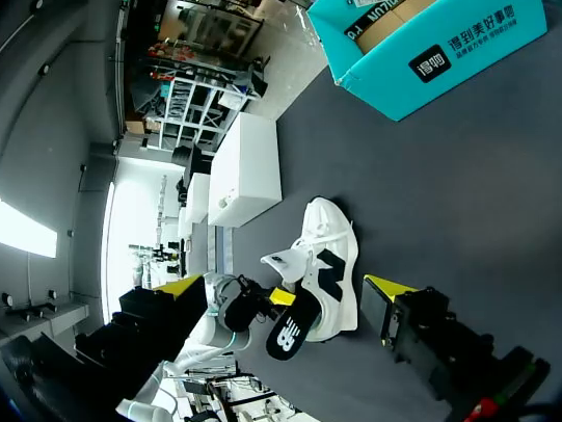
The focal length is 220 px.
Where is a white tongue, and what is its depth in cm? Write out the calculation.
Position in the image: (291, 261)
Endpoints: (278, 252), (304, 275)
Apparent size = √((304 - 278)² + (275 - 252)²) = 35 px
Real size ≈ 5.9 cm
Distance from the camera = focal length · real size / apparent size = 220 · 5.9 / 35 = 37.1 cm
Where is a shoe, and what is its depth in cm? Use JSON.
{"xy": [321, 260], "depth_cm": 37.9}
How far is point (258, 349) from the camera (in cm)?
68.8
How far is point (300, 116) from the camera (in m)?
0.622
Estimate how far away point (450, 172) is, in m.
0.254
